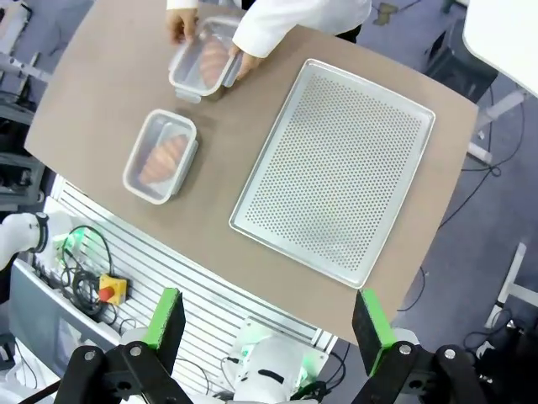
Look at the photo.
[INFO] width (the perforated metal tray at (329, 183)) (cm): 31
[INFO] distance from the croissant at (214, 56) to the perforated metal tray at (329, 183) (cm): 40
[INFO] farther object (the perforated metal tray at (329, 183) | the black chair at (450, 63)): black chair
